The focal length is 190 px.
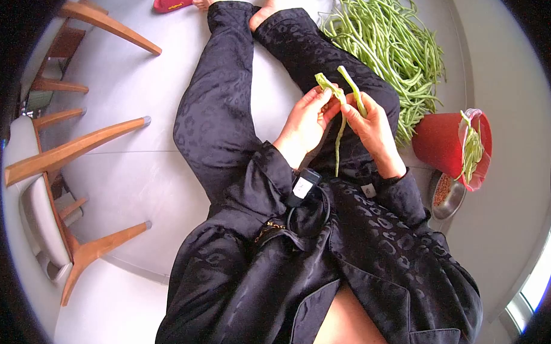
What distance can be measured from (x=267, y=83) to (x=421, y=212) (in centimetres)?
47.6

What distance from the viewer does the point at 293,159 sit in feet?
0.975

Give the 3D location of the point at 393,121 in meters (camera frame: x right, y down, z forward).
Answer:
(0.252, -0.112, 0.329)

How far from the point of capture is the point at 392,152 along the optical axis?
0.249 meters

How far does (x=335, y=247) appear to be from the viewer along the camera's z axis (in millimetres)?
221

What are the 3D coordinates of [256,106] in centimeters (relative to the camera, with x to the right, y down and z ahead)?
(-5.4, -18.0, 48.6)

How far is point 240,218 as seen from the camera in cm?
26.9

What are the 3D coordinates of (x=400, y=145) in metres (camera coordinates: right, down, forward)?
(0.413, -0.094, 0.505)

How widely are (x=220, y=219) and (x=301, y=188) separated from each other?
135 mm

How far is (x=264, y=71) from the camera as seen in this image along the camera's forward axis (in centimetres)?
46.2

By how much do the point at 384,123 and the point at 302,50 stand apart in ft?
0.901

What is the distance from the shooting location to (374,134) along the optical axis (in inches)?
9.92

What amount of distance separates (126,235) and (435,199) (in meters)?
1.216

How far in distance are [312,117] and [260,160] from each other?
10.9 cm

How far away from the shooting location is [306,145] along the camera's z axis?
0.303 meters

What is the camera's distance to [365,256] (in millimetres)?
187

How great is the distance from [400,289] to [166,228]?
2.424ft

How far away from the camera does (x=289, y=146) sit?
0.939ft
